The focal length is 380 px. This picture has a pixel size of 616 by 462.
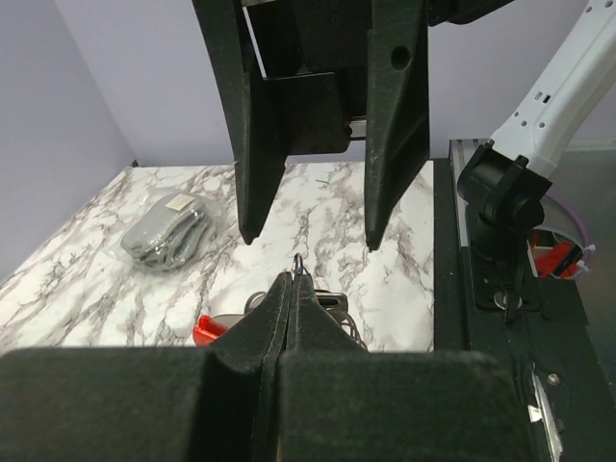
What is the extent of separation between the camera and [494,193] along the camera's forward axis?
41.0 centimetres

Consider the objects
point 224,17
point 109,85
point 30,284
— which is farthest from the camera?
point 109,85

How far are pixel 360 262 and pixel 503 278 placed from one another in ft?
0.608

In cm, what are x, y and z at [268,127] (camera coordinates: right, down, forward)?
(-2.3, -5.7, 19.9)

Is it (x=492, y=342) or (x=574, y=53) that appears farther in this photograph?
(x=492, y=342)

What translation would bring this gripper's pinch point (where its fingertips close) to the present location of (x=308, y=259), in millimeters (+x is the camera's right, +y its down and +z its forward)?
(3, 17, 412)

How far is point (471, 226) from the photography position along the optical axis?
53.0cm

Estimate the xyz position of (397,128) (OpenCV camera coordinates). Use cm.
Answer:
(3.7, -4.5, 15.9)

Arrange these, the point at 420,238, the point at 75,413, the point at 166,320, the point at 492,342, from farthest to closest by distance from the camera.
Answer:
1. the point at 420,238
2. the point at 166,320
3. the point at 492,342
4. the point at 75,413

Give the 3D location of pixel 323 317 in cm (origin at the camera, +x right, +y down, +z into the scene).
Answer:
(0.3, 2.1, 9.9)

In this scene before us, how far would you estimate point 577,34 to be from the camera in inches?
14.16

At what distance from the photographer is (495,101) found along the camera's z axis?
0.671m

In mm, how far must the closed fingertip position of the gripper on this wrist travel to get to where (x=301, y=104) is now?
106

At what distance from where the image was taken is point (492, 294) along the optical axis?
45.3 centimetres

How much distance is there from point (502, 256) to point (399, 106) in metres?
0.392

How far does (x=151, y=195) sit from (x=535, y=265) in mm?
701

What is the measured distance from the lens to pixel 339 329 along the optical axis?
3.58 inches

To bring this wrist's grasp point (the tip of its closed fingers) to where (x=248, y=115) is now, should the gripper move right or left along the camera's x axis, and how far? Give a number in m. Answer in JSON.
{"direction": "left", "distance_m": 0.023}

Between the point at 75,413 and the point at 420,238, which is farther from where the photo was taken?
the point at 420,238

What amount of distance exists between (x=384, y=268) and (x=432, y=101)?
360 millimetres

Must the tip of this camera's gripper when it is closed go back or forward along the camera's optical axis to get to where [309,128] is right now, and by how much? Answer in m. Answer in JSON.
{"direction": "forward", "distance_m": 0.068}

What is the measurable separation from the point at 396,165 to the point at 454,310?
34.3 cm

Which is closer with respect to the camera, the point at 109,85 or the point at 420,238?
the point at 420,238

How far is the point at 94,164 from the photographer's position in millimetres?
827

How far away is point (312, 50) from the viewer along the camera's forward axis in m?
0.184

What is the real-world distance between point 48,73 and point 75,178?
20.3 cm

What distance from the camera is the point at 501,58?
24.54 inches
